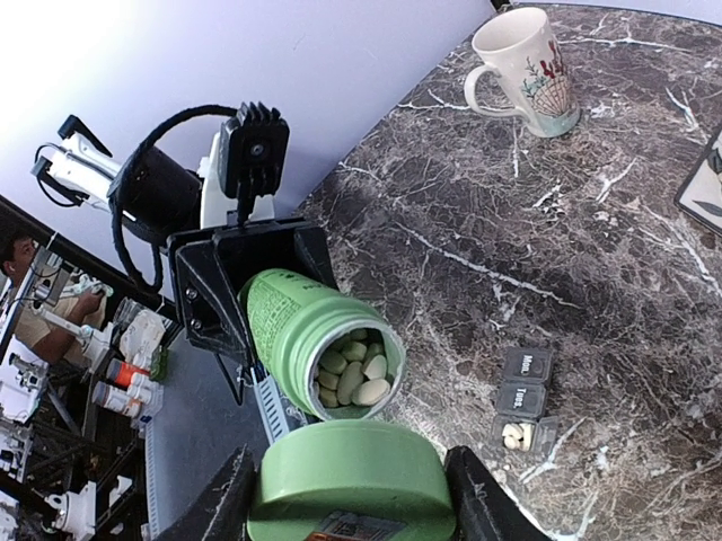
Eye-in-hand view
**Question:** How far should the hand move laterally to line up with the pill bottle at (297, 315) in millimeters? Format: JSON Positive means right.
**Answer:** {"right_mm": -20}

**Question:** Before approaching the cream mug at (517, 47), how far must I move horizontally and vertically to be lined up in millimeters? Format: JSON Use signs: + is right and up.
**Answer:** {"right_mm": 163, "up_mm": 151}

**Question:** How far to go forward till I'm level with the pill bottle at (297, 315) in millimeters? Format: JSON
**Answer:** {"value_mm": 60}

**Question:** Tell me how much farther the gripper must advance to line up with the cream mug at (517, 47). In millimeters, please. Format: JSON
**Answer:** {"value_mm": 316}

